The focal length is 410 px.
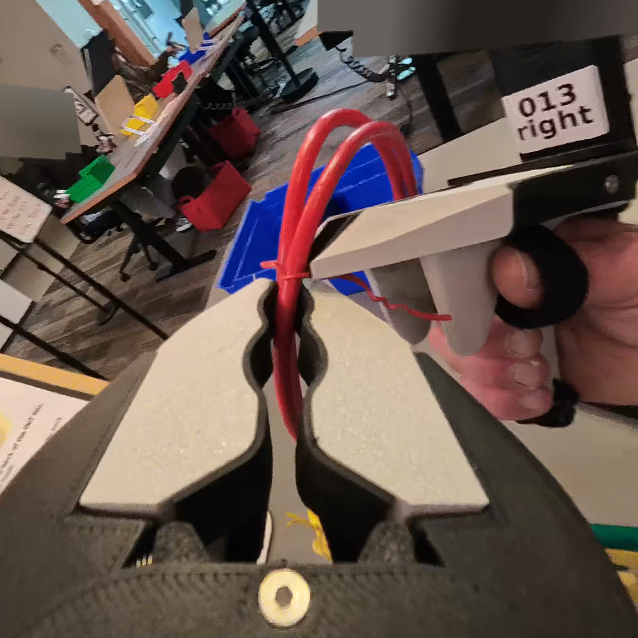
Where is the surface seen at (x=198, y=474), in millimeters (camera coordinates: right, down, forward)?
(-20, 25, 66)

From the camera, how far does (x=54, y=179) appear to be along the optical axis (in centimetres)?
249.9

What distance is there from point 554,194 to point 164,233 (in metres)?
3.614

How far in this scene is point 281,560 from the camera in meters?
0.422

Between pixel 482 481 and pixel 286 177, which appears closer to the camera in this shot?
pixel 482 481

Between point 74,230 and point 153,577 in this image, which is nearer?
point 153,577

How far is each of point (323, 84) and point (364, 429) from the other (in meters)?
3.886

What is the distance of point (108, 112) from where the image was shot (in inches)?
89.39

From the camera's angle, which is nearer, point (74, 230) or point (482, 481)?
point (482, 481)

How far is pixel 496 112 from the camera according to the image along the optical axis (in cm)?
193.5

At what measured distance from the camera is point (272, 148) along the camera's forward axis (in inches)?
126.25

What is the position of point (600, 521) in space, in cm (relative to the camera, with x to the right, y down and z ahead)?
(20.5, 14.8, 32.0)

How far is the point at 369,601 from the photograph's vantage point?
1.95 inches

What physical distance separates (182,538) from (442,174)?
2.241 feet

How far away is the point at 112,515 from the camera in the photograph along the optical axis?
0.060 metres

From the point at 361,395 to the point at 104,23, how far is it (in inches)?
194.80

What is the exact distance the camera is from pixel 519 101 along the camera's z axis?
0.202 metres
